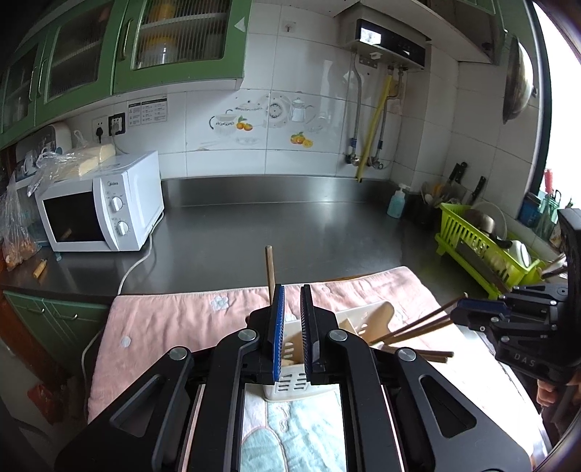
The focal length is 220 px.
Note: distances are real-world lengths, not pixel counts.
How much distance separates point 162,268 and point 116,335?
0.240 metres

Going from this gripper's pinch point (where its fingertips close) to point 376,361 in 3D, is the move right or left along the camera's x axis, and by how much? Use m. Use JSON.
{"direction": "right", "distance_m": 0.030}

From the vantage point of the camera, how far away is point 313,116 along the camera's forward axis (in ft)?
2.759

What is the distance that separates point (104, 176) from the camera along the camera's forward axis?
0.420 metres

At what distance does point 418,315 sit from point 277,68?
0.947 meters

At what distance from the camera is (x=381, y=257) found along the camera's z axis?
0.677 meters

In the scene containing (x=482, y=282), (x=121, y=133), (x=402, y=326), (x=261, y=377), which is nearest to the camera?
(x=261, y=377)

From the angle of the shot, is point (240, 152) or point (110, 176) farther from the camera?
point (240, 152)

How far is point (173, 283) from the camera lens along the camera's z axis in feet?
1.590

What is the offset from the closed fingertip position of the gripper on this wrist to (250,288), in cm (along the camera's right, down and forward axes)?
(-9.7, 8.8, 36.9)

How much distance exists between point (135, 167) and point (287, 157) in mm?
605

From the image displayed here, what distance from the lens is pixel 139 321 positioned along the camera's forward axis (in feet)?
1.172

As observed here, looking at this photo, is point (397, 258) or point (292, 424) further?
point (397, 258)

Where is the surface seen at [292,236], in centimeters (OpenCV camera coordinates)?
(-0.1, 0.6, 73.9)

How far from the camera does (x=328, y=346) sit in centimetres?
7.3

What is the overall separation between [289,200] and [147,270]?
663 millimetres

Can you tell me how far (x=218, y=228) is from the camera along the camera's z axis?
0.740 metres

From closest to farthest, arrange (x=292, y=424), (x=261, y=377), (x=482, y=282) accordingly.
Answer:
(x=261, y=377)
(x=292, y=424)
(x=482, y=282)

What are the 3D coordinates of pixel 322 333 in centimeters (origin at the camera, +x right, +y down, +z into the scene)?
(1.1, 3.8, 8.1)

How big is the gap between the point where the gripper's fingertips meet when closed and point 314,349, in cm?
6.0

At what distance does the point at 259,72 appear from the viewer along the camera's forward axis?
2.265 ft

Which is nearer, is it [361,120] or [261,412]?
[261,412]

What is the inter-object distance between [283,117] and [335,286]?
2.238ft

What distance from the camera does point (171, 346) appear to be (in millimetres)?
331

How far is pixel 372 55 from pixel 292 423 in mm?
1139

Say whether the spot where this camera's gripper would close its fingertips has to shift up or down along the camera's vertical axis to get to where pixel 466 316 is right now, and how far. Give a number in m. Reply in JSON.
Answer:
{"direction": "down", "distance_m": 0.041}

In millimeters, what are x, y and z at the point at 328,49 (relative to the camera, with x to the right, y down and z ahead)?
(149, -767, 684)
